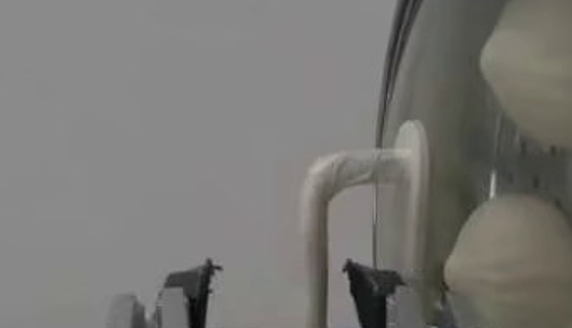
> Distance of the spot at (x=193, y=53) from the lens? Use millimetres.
561 mm
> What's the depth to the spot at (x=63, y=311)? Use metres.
0.504 m
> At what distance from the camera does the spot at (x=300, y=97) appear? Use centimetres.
56.7 cm
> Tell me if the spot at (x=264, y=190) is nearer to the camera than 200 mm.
no
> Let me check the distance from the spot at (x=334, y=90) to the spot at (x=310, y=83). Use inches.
1.0 in
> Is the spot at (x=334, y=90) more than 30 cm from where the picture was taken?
yes
